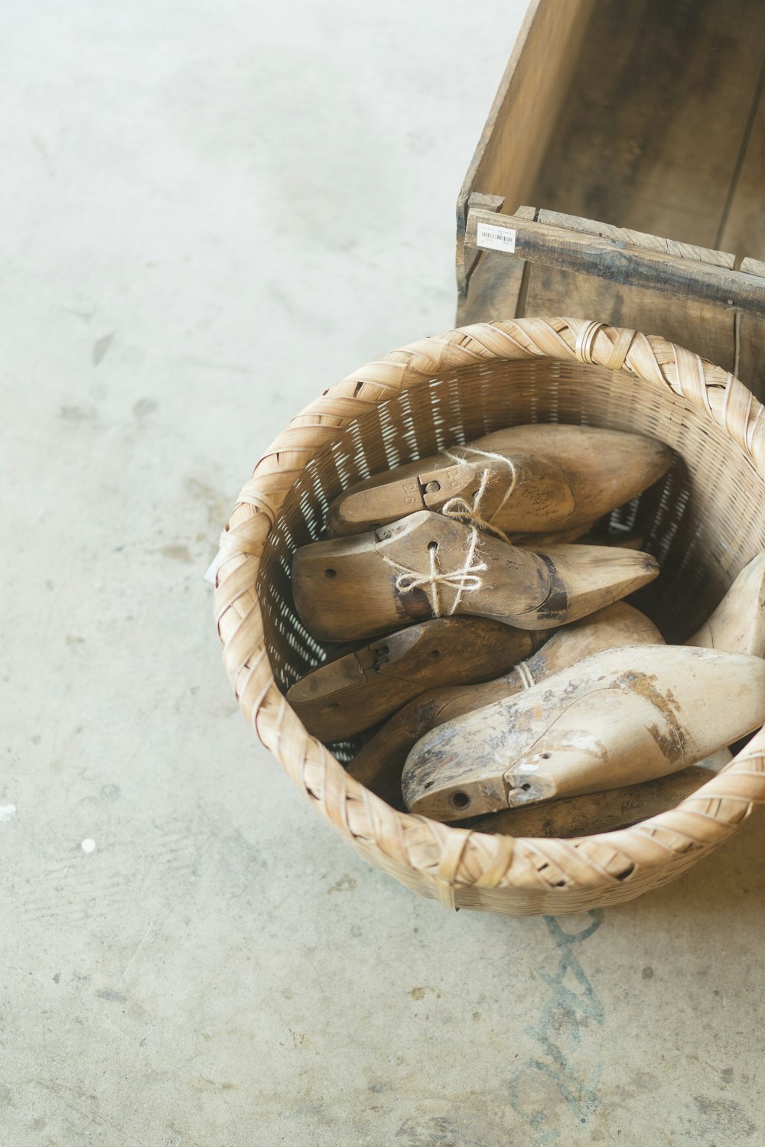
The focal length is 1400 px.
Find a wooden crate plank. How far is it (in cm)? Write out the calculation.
Location: (636, 298)
Endpoints: (533, 266), (733, 326)
Size in pixels = √((733 − 533)² + (326 − 266)²) = 209 px
Real size ≈ 15.0 cm
Depth = focal length × real size / size in pixels = 1400 × 15.0 / 209 = 100.5 cm
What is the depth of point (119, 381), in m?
1.31
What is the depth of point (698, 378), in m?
0.92
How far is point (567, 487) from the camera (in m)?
1.00
